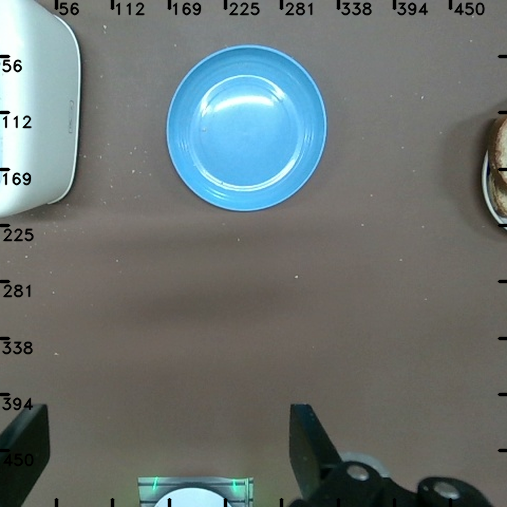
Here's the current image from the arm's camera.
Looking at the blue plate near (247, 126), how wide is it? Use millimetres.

199mm

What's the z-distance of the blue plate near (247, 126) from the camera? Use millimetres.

523mm

